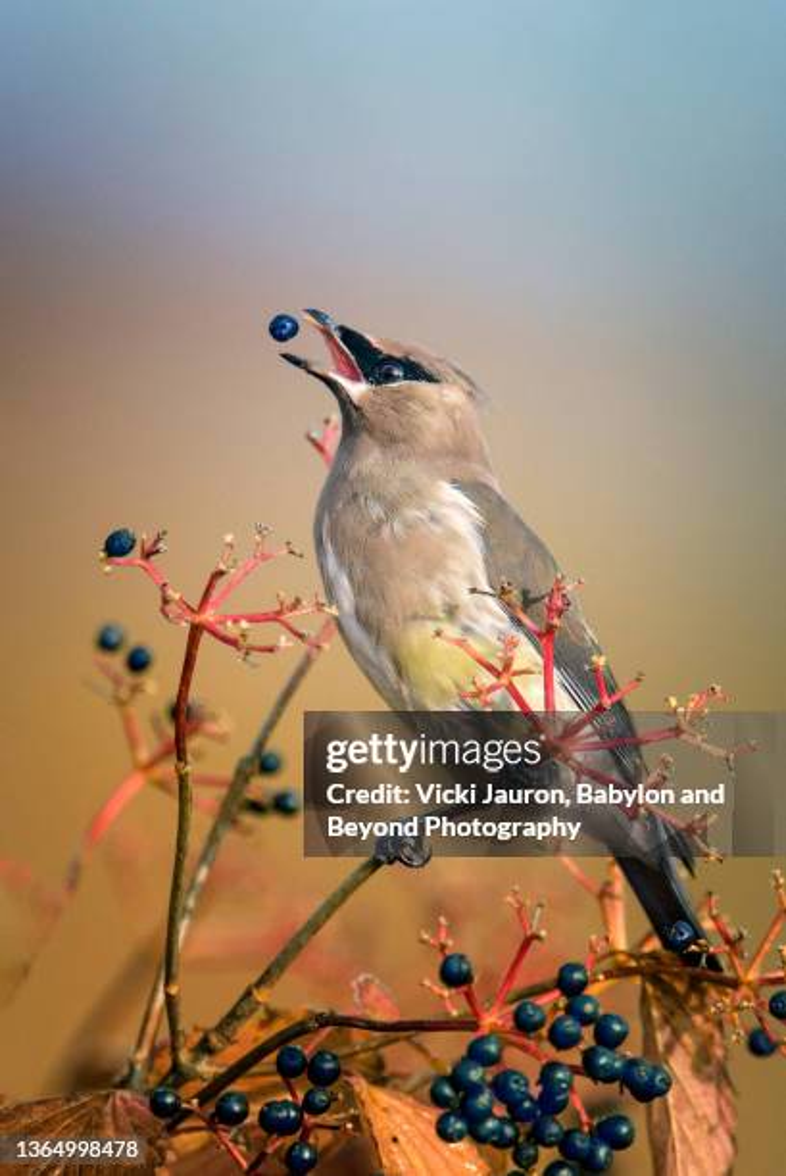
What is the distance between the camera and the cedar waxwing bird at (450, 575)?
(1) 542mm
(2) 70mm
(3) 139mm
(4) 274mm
1
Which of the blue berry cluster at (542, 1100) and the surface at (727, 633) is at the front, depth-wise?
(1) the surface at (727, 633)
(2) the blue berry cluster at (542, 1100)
2
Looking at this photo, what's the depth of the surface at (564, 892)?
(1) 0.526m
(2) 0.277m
1
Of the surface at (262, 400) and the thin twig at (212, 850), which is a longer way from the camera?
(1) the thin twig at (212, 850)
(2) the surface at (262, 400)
2
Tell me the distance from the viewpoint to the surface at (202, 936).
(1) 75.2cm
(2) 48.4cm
2
